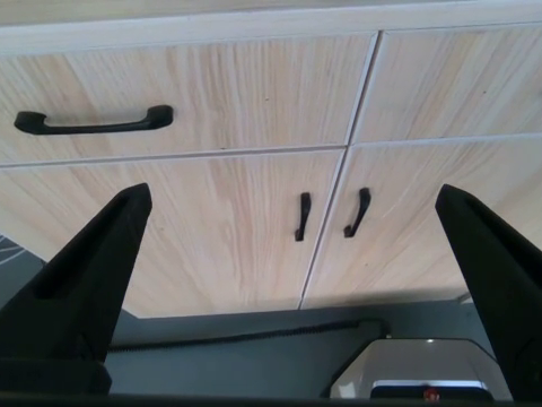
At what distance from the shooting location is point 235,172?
40.2 centimetres

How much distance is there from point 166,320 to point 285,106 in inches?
33.53

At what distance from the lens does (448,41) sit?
272mm

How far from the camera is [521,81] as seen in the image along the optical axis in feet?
1.03

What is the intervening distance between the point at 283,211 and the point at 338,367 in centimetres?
65.3

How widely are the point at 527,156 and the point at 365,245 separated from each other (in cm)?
26.9

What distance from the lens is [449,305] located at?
1054mm

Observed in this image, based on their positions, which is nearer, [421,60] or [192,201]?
[421,60]

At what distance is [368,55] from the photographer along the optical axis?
278 mm

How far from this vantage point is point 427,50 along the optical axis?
0.911 feet

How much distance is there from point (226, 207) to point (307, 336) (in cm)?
65.8

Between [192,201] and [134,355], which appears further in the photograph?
[134,355]

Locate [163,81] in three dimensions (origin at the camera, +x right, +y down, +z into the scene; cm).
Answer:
(-8.2, -9.3, 28.7)

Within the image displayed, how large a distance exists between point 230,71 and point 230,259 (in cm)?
40.3

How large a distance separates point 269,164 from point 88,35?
0.20 m

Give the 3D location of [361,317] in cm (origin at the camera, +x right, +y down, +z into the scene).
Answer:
(25.0, 31.1, 103.2)

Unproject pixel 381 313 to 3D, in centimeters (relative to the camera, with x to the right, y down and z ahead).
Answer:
(30.5, 30.5, 104.1)

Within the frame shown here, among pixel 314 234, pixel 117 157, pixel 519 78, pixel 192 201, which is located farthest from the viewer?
pixel 314 234

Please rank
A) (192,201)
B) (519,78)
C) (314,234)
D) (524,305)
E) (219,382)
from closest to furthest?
(524,305) → (519,78) → (192,201) → (314,234) → (219,382)

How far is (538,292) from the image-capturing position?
8.7 cm

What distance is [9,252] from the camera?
1086mm

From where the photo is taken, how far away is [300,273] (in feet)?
2.37

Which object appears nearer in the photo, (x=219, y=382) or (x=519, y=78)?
(x=519, y=78)
